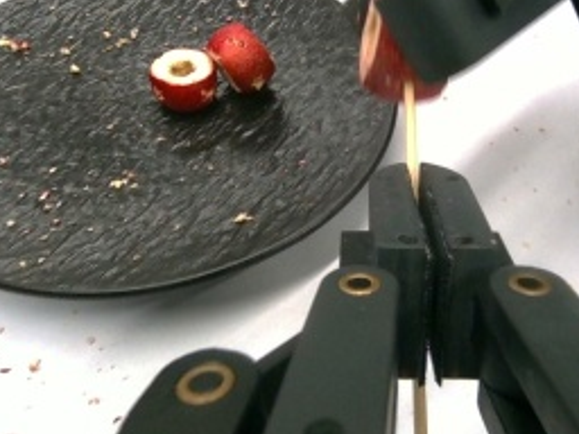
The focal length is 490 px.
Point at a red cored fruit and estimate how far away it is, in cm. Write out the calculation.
Location: (184, 77)
Edge pixels: (150, 80), (215, 80)
Apparent size = 215 - 150 = 65 px
Physical size ~ 2.8 cm
Distance from the camera = focal length * physical size / apparent size = 490 * 2.8 / 65 = 21.1 cm
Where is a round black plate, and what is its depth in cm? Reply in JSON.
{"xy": [71, 193], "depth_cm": 18.6}
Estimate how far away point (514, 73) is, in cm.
27.4
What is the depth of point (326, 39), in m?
0.252
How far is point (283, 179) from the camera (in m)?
0.194
